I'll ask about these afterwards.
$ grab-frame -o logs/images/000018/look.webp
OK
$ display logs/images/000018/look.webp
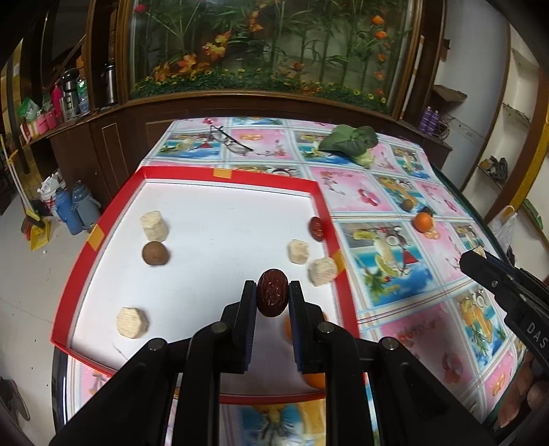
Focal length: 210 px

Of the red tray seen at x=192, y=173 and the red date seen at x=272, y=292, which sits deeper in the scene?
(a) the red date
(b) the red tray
b
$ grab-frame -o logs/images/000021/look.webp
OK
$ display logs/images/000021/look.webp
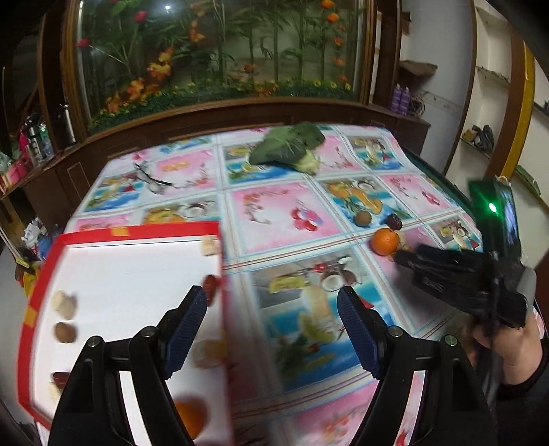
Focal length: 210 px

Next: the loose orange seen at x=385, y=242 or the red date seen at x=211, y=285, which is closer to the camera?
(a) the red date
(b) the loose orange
a
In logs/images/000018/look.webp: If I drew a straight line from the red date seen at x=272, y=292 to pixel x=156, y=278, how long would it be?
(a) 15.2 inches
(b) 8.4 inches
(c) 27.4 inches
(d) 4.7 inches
d
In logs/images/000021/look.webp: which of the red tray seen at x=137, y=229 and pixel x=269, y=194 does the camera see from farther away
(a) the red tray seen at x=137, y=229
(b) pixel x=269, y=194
b
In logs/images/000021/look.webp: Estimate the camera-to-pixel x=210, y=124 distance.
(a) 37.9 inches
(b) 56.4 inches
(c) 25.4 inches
a
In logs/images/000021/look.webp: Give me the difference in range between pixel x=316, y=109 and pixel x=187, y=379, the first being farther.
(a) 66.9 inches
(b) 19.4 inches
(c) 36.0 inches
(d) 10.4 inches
c
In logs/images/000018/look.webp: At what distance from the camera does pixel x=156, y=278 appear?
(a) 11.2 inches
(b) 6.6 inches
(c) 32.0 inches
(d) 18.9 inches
b
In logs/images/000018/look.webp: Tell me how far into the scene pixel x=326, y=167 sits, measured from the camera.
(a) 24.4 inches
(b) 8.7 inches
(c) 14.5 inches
c
